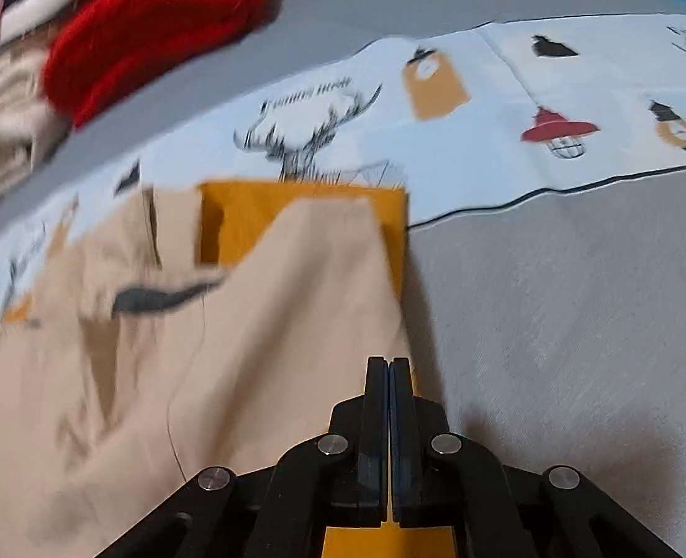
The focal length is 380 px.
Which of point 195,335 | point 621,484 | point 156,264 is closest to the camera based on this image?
point 621,484

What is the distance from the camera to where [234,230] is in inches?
12.39

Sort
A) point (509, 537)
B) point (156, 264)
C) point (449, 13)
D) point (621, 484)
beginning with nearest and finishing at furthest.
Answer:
point (509, 537) → point (621, 484) → point (156, 264) → point (449, 13)

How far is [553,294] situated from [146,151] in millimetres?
582

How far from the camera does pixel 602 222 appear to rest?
0.733ft

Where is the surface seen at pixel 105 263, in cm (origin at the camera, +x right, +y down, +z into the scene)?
(-23.4, -1.3, 32.1)

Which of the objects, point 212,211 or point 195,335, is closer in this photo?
point 195,335

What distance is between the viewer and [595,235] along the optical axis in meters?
0.221

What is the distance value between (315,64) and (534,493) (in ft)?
1.769

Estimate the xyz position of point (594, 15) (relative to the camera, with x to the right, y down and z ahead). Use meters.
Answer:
(0.350, -0.379, 0.360)

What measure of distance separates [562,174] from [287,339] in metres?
0.235

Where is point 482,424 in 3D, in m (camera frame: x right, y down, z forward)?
(0.076, 0.082, 0.192)

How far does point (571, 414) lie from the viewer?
6.89 inches

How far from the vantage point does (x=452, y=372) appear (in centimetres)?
21.4

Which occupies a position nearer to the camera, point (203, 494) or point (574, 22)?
point (203, 494)

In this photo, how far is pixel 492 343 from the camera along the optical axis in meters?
0.214

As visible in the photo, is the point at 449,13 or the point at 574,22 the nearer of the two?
the point at 574,22

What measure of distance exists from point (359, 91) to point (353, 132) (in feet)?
0.250

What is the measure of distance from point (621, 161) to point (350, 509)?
0.316 metres

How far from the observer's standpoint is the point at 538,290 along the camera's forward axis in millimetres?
219

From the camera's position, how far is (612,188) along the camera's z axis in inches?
9.14

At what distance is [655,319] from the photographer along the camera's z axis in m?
0.178

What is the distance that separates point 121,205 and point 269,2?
2.392 feet
